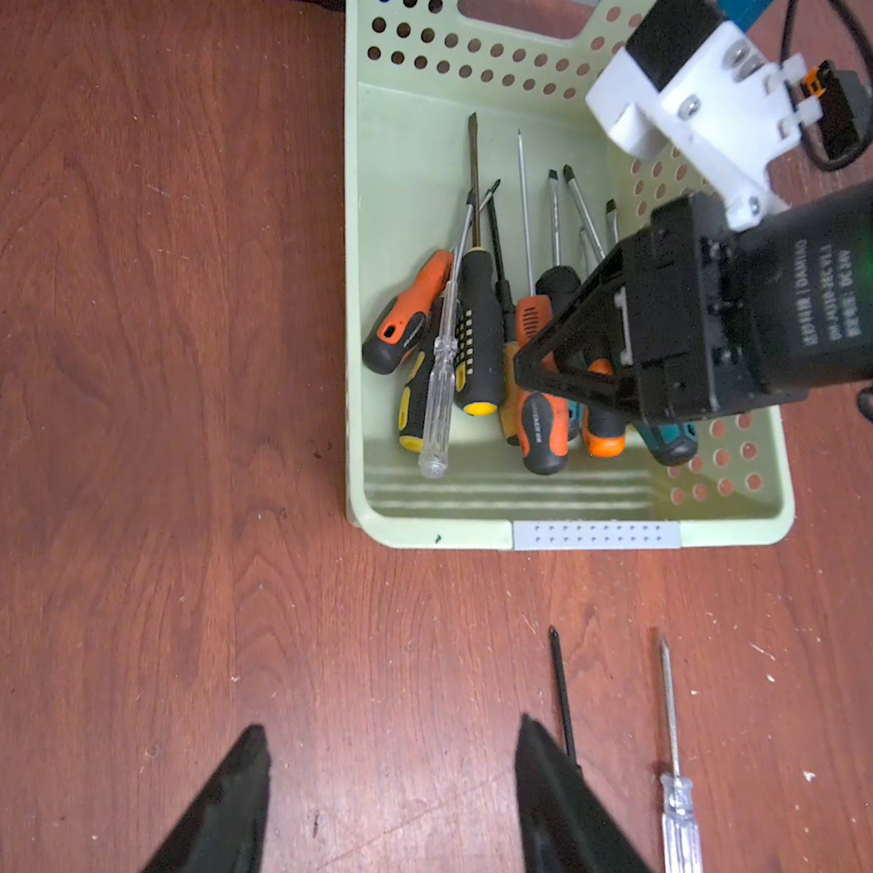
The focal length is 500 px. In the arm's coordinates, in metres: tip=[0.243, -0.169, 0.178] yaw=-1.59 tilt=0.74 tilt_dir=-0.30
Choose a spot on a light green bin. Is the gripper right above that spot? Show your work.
Light green bin: at (440, 66)
Where the gripper would land: (321, 637)
Offset right in the image ≈ 0.066 m
Offset up in the image ≈ 0.332 m
Image right, in the arm's axes = (cos(yaw), sin(yaw)) = (cos(-1.59), sin(-1.59)) = (-0.019, -1.000)
Image up, in the arm's axes = (-sin(yaw), cos(yaw)) = (1.000, -0.019)
Move = offset right × image right + offset up × image up = 0.066 × (-0.019, -1.000) + 0.332 × (1.000, -0.019) = (0.331, -0.072) m
New position = tip + move = (0.243, -0.169) + (0.331, -0.072) = (0.574, -0.241) m
Distance to move = √(0.331² + (-0.072)²) = 0.339 m
Lined up (within 0.02 m)? 0.339 ≥ 0.02, so no
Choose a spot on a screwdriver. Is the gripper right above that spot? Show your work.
Screwdriver: at (682, 828)
Where the gripper would land: (321, 637)
Offset right in the image ≈ 0.199 m
Offset up in the image ≈ -0.098 m
Image right, in the arm's axes = (cos(yaw), sin(yaw)) = (cos(-1.59), sin(-1.59)) = (-0.019, -1.000)
Image up, in the arm's axes = (-sin(yaw), cos(yaw)) = (1.000, -0.019)
Move = offset right × image right + offset up × image up = 0.199 × (-0.019, -1.000) + (-0.098) × (1.000, -0.019) = (-0.102, -0.197) m
New position = tip + move = (0.243, -0.169) + (-0.102, -0.197) = (0.141, -0.366) m
Distance to move = √((-0.102)² + (-0.197)²) = 0.222 m
Lined up (within 0.02 m)? 0.222 ≥ 0.02, so no
